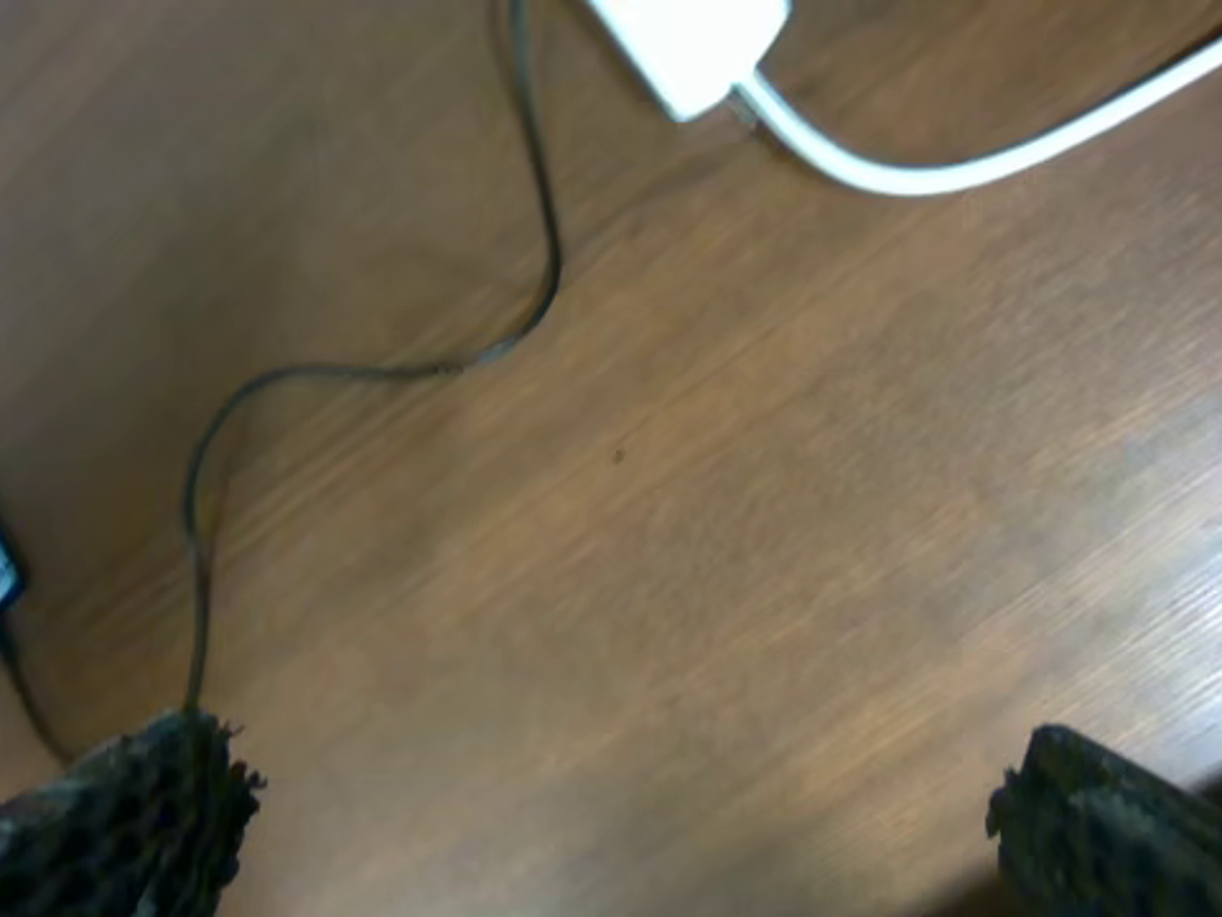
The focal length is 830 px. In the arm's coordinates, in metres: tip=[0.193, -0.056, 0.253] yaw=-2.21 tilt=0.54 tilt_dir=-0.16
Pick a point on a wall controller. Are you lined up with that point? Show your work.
Wall controller: pixel (696, 42)
Where the gripper would land: (797, 568)
Error right in the image ≈ -0.038 m
Error up in the image ≈ 0.219 m
Image right, in the arm's axes = (cos(yaw), sin(yaw)) = (cos(-2.21), sin(-2.21)) = (-0.597, -0.803)
Image up, in the arm's axes = (-sin(yaw), cos(yaw)) = (0.803, -0.597)
Move = error right × image right + error up × image up = -0.038 × (-0.597, -0.803) + 0.219 × (0.803, -0.597) = (0.199, -0.100) m
New position = tip + move = (0.193, -0.056) + (0.199, -0.100) = (0.392, -0.156) m
Distance to move = √(0.199² + (-0.100)²) = 0.223 m
Lined up (within 0.02 m)? 0.223 ≥ 0.02, so no
